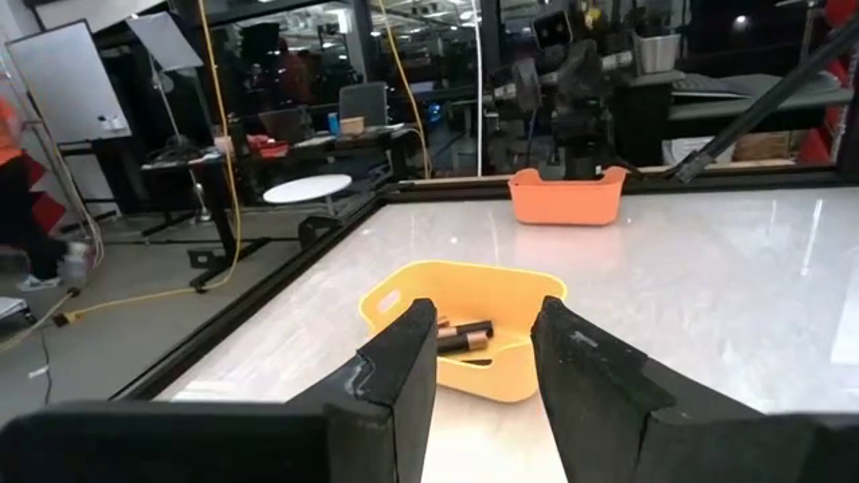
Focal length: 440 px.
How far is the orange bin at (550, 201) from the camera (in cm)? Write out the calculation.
Real size ≈ 14.4 cm
Edge pixels: (512, 198), (619, 195)
Size in the image = sqrt((619 - 512)^2 + (198 - 195)^2) = 107 px
Depth = focal length * real size / size in the image = 440 * 14.4 / 107 = 59.2 cm
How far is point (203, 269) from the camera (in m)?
3.167
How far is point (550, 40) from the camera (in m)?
0.548
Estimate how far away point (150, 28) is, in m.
2.861
